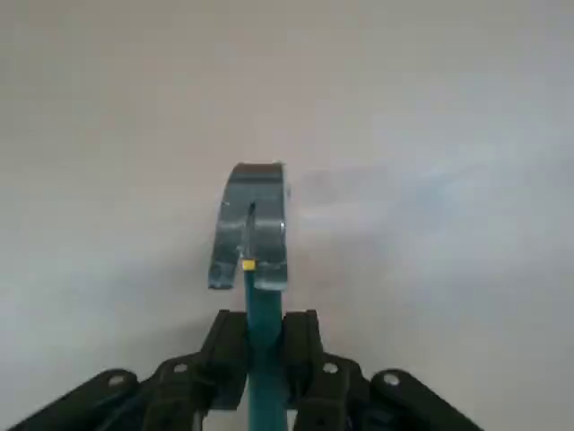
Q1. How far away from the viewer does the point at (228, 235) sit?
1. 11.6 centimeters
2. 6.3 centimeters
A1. 1

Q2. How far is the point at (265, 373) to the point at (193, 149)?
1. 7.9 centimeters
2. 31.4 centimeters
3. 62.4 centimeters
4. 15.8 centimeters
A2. 4

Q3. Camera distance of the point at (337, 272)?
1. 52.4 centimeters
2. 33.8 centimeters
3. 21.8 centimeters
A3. 3

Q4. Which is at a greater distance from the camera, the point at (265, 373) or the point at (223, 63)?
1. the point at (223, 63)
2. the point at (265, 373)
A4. 1

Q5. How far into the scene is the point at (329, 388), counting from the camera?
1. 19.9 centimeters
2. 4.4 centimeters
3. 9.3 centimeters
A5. 3

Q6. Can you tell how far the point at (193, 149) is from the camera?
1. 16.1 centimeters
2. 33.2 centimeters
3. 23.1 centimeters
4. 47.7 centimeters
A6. 3

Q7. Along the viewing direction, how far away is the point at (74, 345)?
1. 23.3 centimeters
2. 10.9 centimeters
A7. 1

